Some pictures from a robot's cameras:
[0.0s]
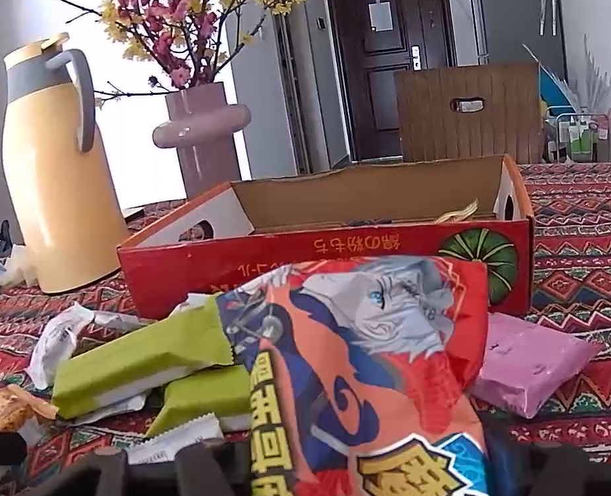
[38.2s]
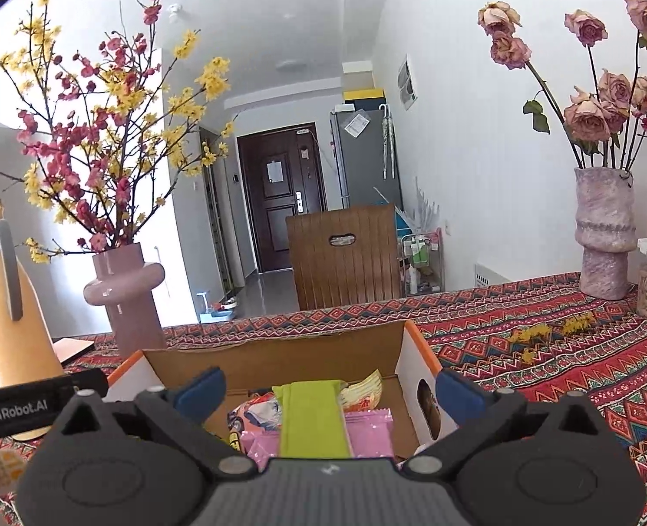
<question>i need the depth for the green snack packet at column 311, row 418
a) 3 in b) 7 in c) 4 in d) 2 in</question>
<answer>b</answer>
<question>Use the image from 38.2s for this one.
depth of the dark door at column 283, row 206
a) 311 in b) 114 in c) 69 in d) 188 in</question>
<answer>d</answer>
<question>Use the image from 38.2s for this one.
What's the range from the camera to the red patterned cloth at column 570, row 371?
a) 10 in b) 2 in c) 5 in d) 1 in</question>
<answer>a</answer>
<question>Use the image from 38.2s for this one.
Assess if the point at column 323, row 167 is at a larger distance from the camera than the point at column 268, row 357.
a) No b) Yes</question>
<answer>b</answer>
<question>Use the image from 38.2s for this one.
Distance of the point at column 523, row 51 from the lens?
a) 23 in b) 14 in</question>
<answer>b</answer>
